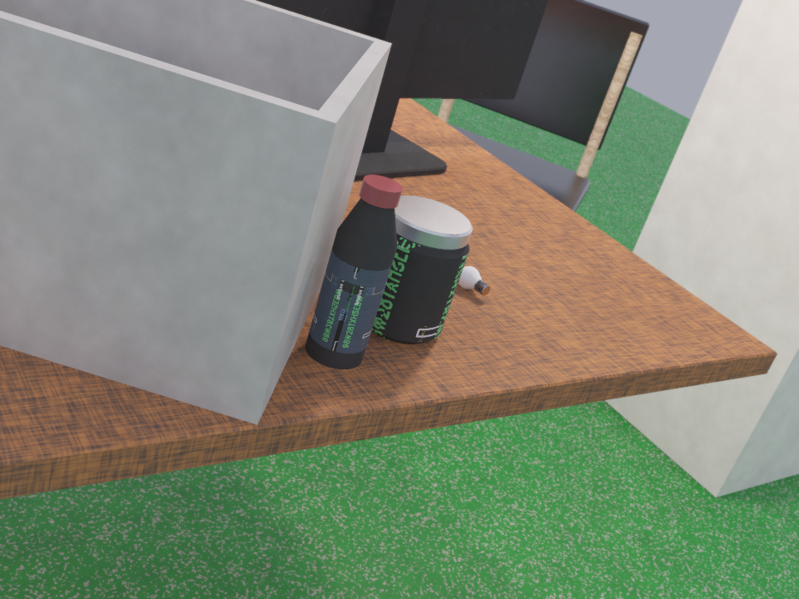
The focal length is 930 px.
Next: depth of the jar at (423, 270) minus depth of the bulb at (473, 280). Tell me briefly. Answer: Looks like -15.6 centimetres.
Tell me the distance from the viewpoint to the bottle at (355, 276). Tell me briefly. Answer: Roughly 69.1 centimetres.
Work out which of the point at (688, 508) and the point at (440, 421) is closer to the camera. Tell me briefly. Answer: The point at (440, 421), by the look of it.
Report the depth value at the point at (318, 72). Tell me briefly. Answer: 77.8 centimetres from the camera.
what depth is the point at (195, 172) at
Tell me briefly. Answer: 56.4 centimetres, roughly.
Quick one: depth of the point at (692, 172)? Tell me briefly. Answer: Depth: 206.8 centimetres.
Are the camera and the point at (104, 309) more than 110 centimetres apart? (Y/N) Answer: N
